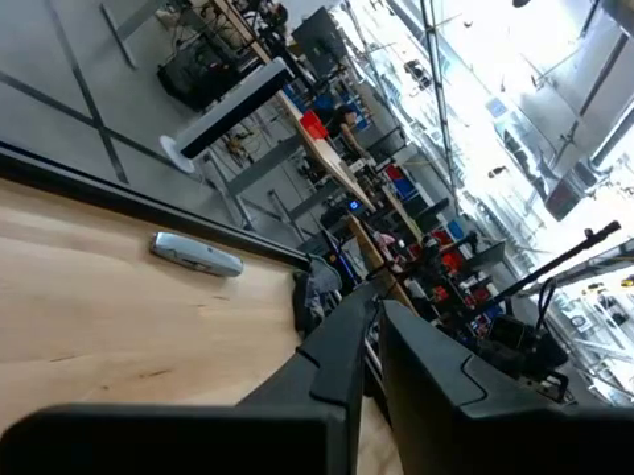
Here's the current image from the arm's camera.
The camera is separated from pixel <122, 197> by 41 cm.
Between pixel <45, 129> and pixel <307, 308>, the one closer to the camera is pixel <307, 308>.
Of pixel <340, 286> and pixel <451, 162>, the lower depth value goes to pixel <340, 286>.
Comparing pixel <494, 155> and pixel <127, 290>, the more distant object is pixel <494, 155>.
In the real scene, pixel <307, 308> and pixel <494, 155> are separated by 405 cm, point to point.
